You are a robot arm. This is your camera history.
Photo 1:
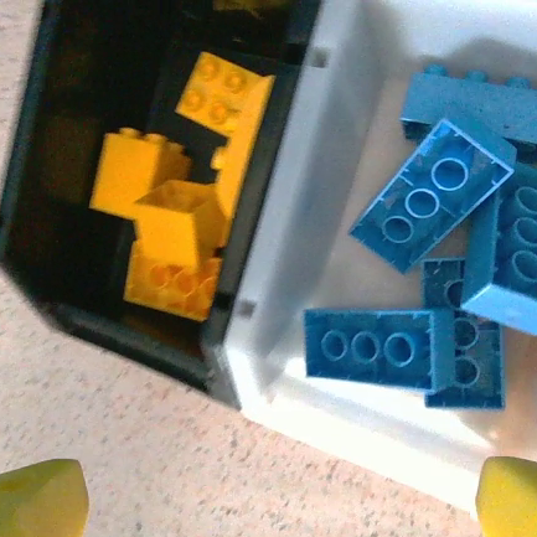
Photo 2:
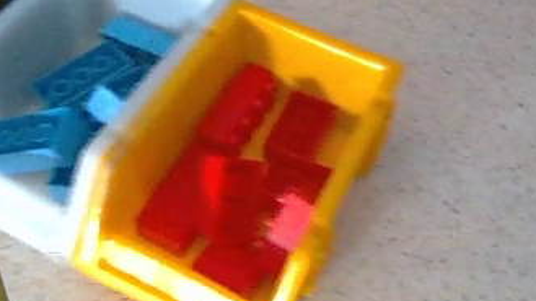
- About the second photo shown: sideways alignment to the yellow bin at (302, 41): 0.9 centimeters to the left
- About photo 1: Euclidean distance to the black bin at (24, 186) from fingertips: 18.2 centimeters
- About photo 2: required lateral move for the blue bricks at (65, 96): Left
